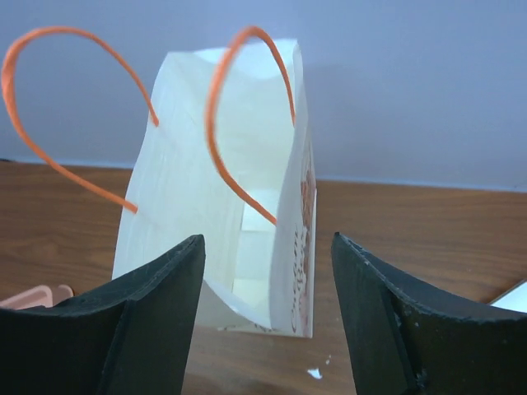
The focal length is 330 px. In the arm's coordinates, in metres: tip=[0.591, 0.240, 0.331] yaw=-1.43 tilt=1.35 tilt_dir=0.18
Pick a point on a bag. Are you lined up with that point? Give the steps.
Bag: at (258, 279)
Where the gripper would land if lowered straight down: (306, 322)
Offset right in the picture ≈ -0.063 m
Offset up in the picture ≈ 0.058 m
Picture right, in the arm's axes = (cos(yaw), sin(yaw)) = (cos(-1.43), sin(-1.43)) = (0.140, -0.990)
Picture up, in the arm's axes = (-sin(yaw), cos(yaw)) = (0.990, 0.140)
Move = offset right × picture right + offset up × picture up = -0.063 × (0.140, -0.990) + 0.058 × (0.990, 0.140) = (0.049, 0.070) m
Target = tip + move = (0.591, 0.240) + (0.049, 0.070) = (0.640, 0.310) m
Distance to move = √(0.049² + 0.070²) = 0.085 m
Lined up (within 0.02 m)? 0.085 ≥ 0.02, so no
